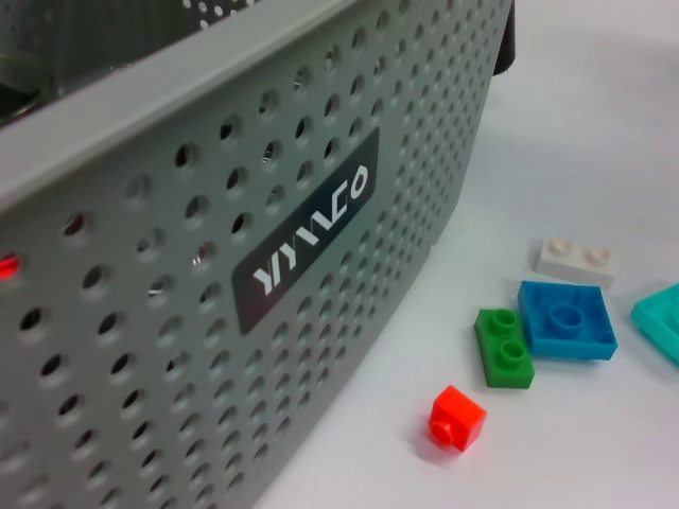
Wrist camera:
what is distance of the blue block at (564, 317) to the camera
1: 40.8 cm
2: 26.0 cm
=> 2
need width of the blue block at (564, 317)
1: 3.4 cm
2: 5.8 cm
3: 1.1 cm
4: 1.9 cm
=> 1
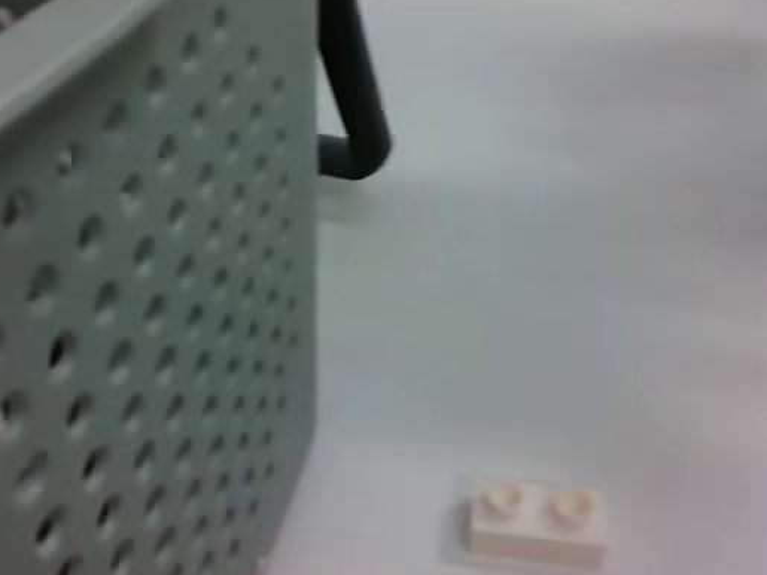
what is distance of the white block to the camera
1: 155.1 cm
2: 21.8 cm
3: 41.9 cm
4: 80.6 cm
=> 2
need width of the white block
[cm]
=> 1.8 cm
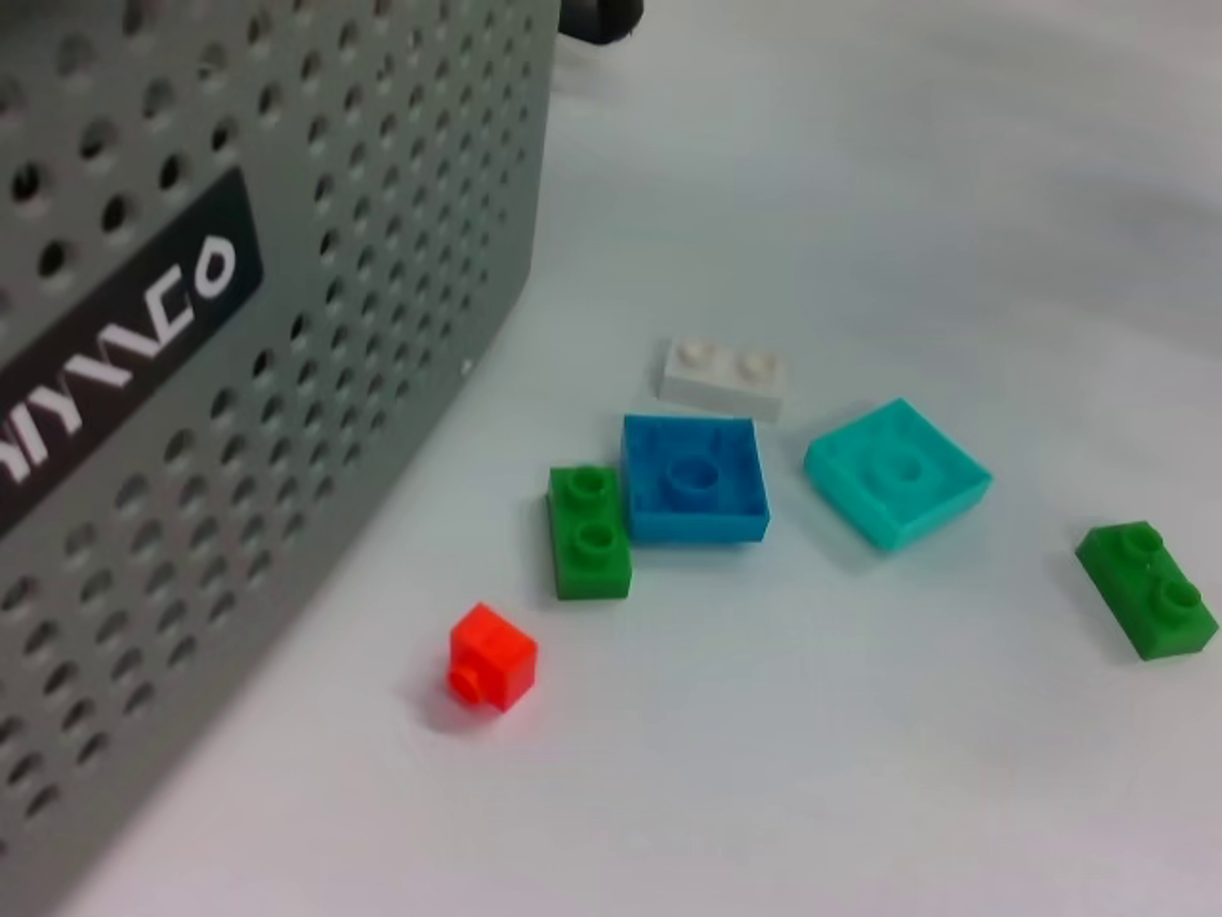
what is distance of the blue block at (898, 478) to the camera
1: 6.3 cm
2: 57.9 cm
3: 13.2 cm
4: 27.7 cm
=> 4
